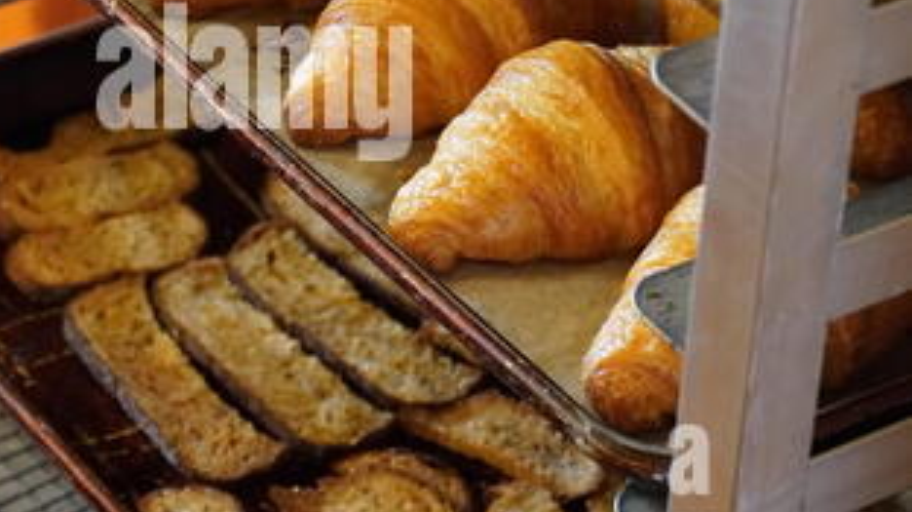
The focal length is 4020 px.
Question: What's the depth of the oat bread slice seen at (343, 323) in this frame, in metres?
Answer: approximately 1.589 metres

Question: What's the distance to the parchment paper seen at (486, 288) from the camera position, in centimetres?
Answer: approximately 131.2 centimetres

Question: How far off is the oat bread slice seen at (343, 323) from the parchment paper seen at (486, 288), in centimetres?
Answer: approximately 28.1 centimetres

